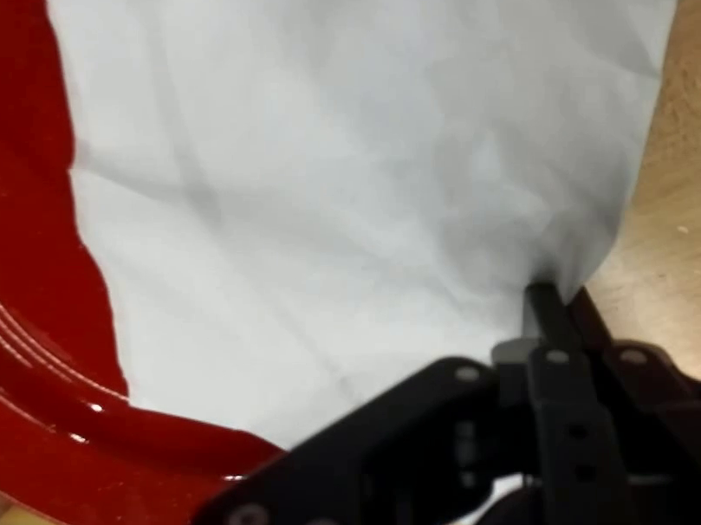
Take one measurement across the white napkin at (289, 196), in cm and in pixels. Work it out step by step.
True span ≈ 16.3 cm
Opposite edges: (74, 196), (626, 196)
Span in pixels = 626 - 74 = 552 px
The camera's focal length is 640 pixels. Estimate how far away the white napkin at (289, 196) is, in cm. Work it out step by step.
Depth = focal length × true span / span in pixels = 640 × 16.3 / 552 = 18.9 cm
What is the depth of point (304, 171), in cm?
18.0
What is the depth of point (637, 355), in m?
0.126
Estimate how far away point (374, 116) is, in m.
0.172
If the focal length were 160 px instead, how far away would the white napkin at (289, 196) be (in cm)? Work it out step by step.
Depth = focal length × true span / span in pixels = 160 × 16.3 / 552 = 4.7 cm
